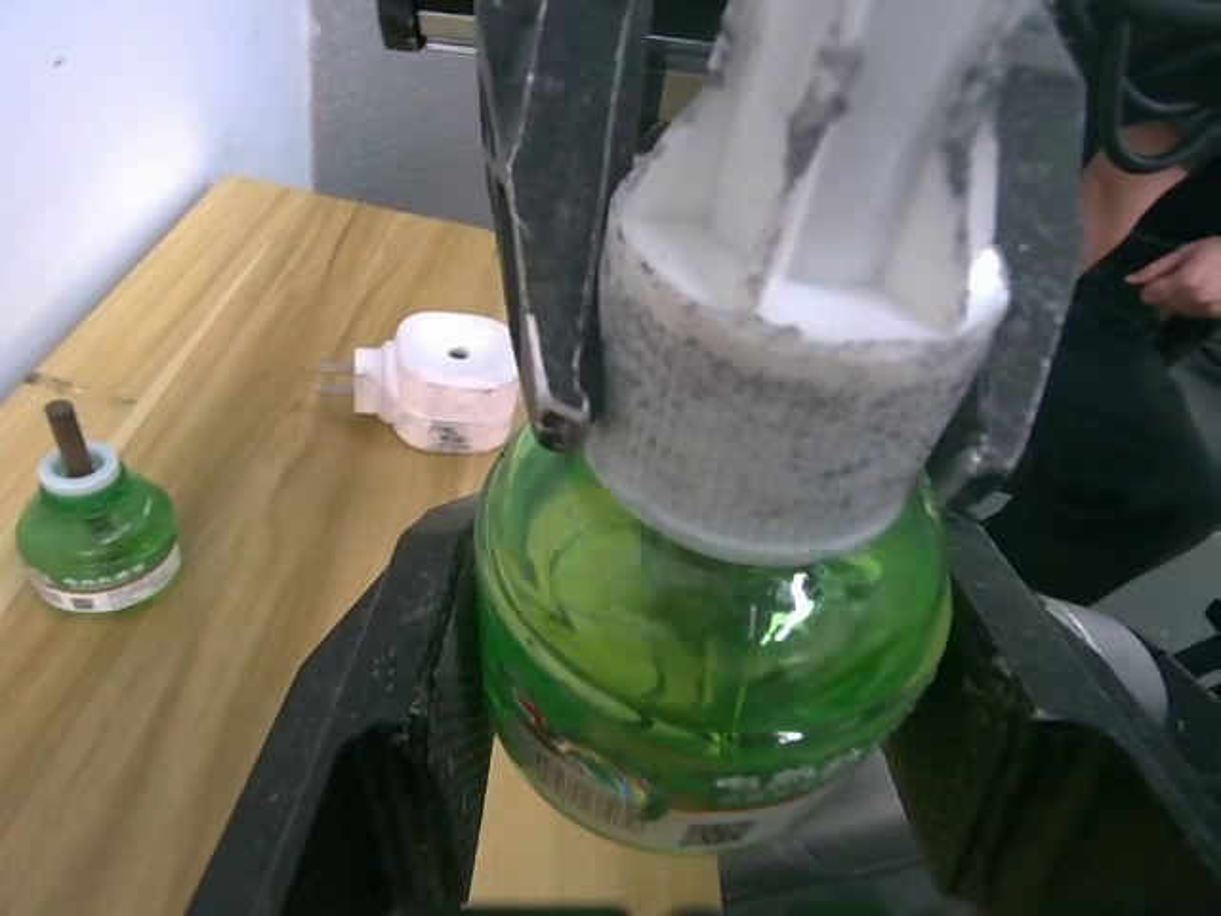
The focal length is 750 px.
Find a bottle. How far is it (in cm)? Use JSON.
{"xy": [683, 697], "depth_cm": 5.7}
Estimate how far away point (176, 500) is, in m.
0.291
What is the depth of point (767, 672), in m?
0.057
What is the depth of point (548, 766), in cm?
6.6
